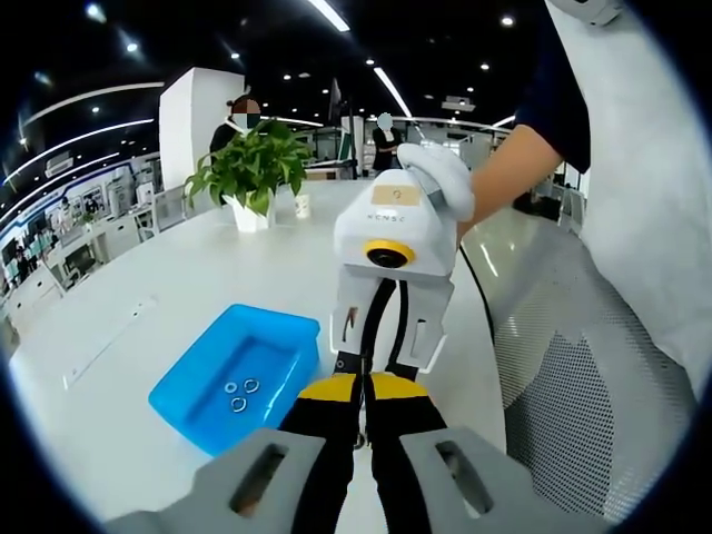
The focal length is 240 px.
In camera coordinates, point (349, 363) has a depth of 16 cm.
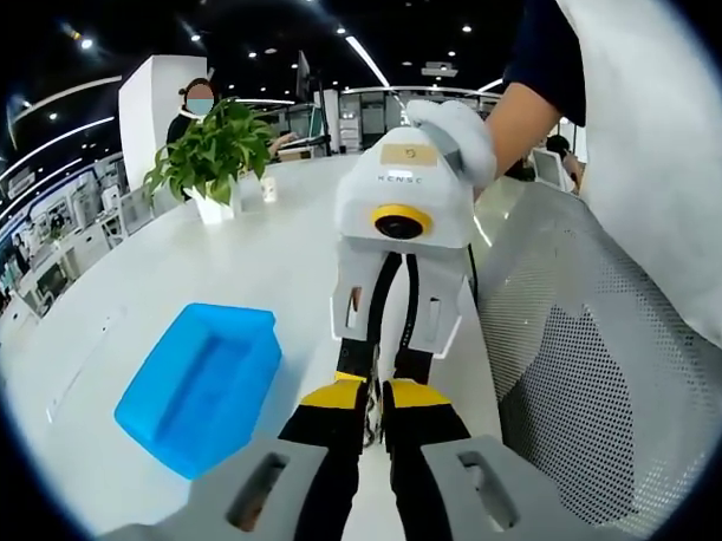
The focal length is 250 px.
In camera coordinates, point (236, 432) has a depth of 14 cm.
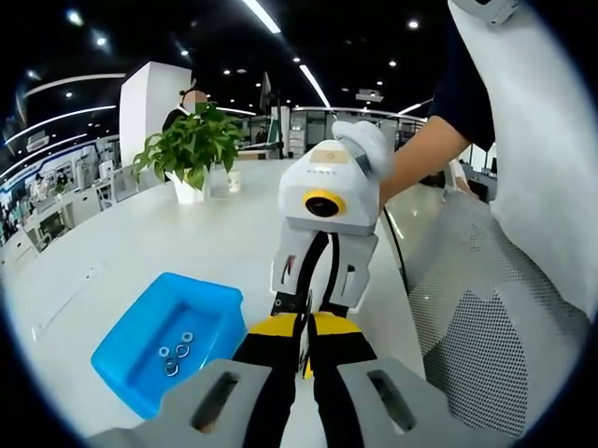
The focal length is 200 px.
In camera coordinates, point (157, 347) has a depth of 15 cm.
